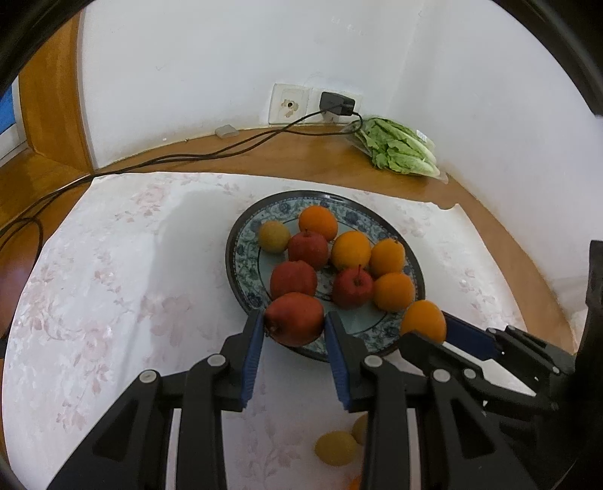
Query: Say the depth of the spot at pixel (209, 345).
a: 14 cm
b: 25 cm
Result: a
Query: So is the spot at pixel (351, 179) further from the camera than 22 cm, would you say?
a: Yes
b: No
Result: a
Query: Check which of the spot at pixel (351, 195) and the spot at pixel (143, 212) is farther from the camera.
a: the spot at pixel (143, 212)
b: the spot at pixel (351, 195)
Result: b
Query: Which is further off, the spot at pixel (410, 152) or the spot at pixel (110, 382)?
a: the spot at pixel (410, 152)
b: the spot at pixel (110, 382)
Result: a
Query: What's the distance from my viewpoint to the spot at pixel (270, 286)?
a: 8 cm
b: 4 cm
c: 15 cm
d: 2 cm
Result: c
Query: What's the spatial distance between the spot at pixel (410, 152) and the spot at pixel (351, 179)?
a: 17 cm
b: 8 cm
c: 75 cm
d: 36 cm
Result: a
